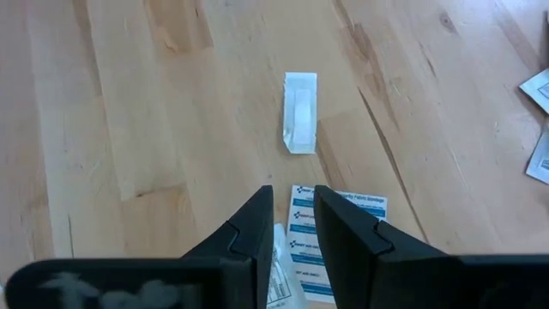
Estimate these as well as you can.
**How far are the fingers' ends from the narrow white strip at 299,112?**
roughly 9.2 centimetres

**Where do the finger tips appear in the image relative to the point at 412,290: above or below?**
In the image, the finger tips are above the point at 412,290.

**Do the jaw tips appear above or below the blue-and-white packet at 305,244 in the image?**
In the image, the jaw tips are above the blue-and-white packet at 305,244.

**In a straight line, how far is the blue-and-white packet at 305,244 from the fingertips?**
I'd put it at 7.0 centimetres.

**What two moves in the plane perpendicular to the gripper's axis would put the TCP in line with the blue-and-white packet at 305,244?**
The gripper should go 0.9 centimetres to the right and 5.4 centimetres down.

